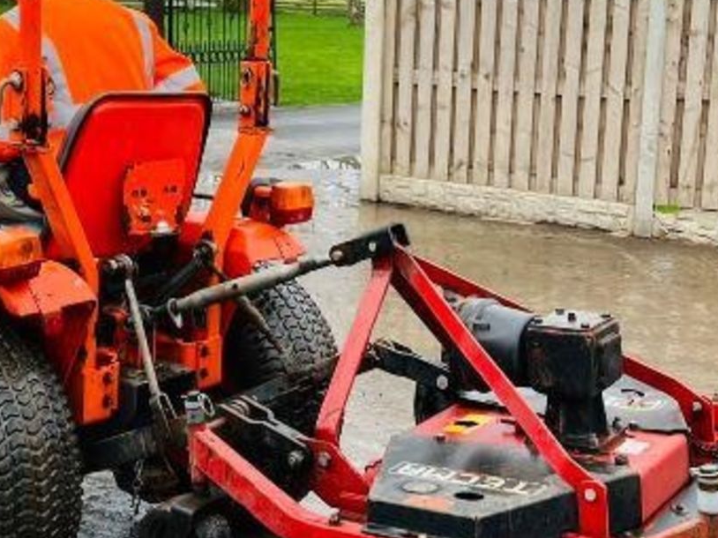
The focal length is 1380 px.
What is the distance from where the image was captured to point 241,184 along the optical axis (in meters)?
3.97

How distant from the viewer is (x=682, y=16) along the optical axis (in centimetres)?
886

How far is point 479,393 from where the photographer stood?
3564 mm

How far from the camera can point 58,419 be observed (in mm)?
3397

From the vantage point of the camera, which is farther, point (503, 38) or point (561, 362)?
point (503, 38)

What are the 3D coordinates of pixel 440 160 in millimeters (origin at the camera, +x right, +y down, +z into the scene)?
(587, -784, 9967)

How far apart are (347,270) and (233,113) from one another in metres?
7.70

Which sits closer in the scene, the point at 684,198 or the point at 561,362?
the point at 561,362

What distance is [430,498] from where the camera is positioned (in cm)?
290

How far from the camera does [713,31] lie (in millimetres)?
8813

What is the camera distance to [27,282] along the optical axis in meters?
3.40

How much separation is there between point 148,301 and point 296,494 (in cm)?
80

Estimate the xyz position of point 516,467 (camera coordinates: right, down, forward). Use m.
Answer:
(0.34, 0.43, 3.04)

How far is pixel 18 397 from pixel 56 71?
85 cm

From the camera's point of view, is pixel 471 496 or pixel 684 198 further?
pixel 684 198

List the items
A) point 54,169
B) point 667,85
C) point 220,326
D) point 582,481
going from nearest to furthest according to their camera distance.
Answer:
point 582,481 < point 54,169 < point 220,326 < point 667,85

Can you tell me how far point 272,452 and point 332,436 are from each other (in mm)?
226

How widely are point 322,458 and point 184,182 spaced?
3.20ft

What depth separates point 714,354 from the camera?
6.63 metres

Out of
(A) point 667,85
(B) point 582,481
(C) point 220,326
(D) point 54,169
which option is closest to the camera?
(B) point 582,481

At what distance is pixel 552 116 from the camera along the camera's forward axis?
30.9ft

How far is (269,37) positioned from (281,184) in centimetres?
46

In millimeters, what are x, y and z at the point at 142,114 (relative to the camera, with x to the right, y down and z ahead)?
(-569, -406, 3582)
